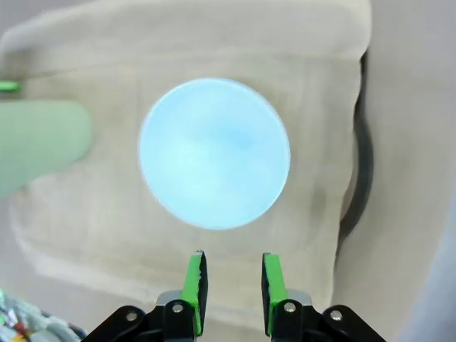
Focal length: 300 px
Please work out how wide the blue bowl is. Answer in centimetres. 11.5 centimeters.
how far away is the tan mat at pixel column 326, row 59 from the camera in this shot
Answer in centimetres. 22.0 centimeters.
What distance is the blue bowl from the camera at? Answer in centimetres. 21.8 centimeters.
